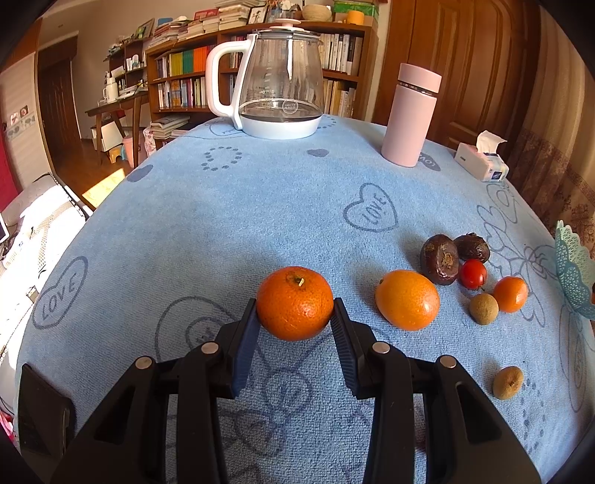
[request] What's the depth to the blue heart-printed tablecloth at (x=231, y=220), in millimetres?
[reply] Approx. 187 mm
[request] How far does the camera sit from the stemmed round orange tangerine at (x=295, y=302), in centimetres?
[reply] Approx. 10 cm
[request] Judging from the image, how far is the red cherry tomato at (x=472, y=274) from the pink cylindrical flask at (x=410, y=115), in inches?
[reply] Approx. 9 in
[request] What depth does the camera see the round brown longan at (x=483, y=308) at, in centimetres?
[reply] Approx. 13 cm
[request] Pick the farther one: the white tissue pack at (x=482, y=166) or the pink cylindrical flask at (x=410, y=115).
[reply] The white tissue pack
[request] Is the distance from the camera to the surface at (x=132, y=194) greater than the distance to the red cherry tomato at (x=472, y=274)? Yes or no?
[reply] Yes
